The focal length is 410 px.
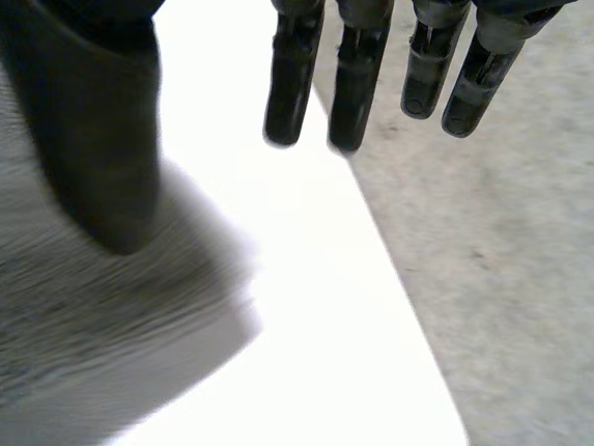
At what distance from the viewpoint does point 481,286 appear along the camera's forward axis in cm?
52.8

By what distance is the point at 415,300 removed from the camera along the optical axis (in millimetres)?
567

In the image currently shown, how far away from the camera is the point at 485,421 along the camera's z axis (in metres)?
0.539

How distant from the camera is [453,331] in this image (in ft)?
1.797

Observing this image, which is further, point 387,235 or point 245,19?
point 387,235

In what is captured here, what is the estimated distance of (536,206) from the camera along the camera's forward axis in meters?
0.494

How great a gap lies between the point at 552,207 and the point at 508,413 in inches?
10.69

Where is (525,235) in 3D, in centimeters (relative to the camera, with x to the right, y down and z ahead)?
(28.2, 1.6, 50.2)

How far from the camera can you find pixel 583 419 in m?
0.490

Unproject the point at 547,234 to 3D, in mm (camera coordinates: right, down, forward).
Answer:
(304, 14, 491)

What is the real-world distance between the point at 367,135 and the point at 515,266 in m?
0.259

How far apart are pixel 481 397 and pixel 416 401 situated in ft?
0.439

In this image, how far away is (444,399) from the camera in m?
0.530

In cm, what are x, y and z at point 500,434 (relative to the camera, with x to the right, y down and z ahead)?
(26.9, 28.0, 53.2)

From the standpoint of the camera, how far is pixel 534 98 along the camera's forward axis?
0.486 metres

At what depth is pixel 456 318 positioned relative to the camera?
545mm

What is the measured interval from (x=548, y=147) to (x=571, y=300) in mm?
185

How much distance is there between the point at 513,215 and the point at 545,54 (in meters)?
0.192

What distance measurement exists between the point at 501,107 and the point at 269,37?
30.3 centimetres

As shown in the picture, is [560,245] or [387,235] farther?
[387,235]
